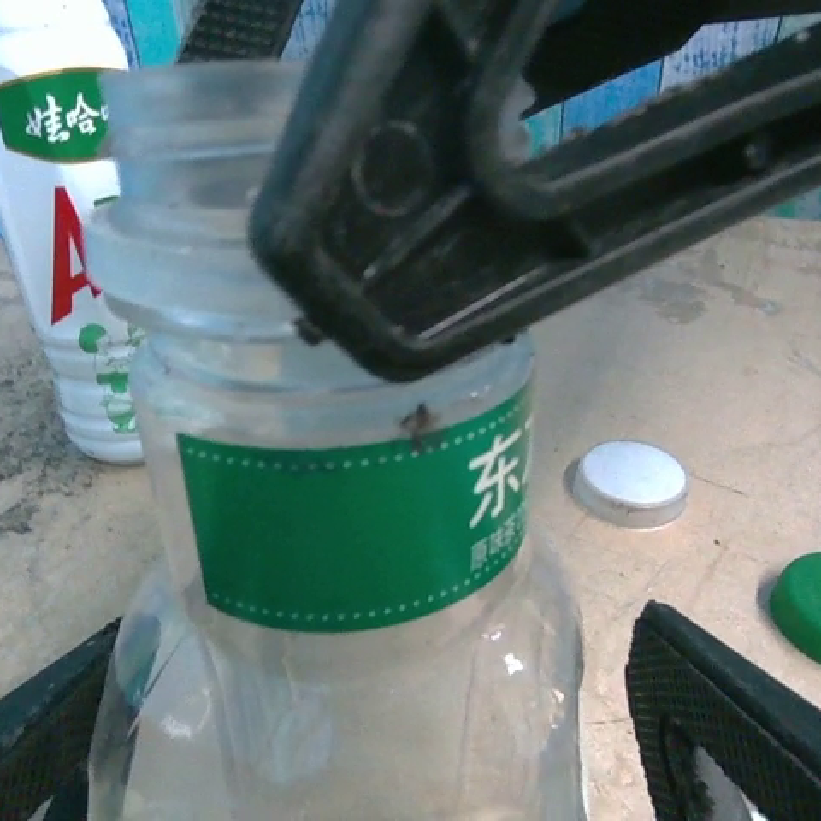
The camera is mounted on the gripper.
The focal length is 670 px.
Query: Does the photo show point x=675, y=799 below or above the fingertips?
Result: below
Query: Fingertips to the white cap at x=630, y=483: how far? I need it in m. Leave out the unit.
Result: 0.171
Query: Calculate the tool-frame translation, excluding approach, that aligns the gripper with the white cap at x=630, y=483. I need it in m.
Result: right by 0.086, then down by 0.061
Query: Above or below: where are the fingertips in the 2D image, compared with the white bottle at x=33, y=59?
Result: below
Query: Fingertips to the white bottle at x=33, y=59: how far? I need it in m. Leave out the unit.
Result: 0.207
